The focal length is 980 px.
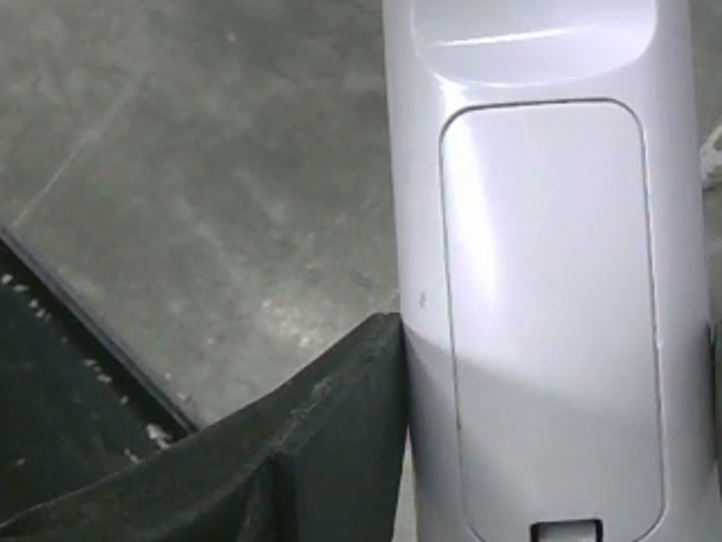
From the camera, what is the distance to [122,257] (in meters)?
0.285

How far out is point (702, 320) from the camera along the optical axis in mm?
131

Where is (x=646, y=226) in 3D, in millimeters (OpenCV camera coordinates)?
(39, -6, 128)

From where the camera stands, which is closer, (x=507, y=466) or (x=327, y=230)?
(x=507, y=466)

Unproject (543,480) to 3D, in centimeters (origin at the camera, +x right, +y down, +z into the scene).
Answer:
(2.5, 2.8, 13.1)

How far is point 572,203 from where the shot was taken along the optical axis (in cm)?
12.9

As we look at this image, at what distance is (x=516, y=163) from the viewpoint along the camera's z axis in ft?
0.427

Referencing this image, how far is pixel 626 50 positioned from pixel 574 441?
54 millimetres

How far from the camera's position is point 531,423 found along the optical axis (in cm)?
13.1

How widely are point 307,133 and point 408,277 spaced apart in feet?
0.429

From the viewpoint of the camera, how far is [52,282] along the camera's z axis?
0.294 meters

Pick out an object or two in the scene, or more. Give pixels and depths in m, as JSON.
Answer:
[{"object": "white remote control", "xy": [538, 19], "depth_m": 0.129}]

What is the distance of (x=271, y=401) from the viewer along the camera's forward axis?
0.113 metres

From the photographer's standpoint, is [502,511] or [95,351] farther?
[95,351]

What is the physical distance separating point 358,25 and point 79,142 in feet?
0.290

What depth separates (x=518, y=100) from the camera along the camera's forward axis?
0.130 m

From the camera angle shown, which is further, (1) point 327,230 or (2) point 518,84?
(1) point 327,230

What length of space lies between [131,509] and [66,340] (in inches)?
8.37
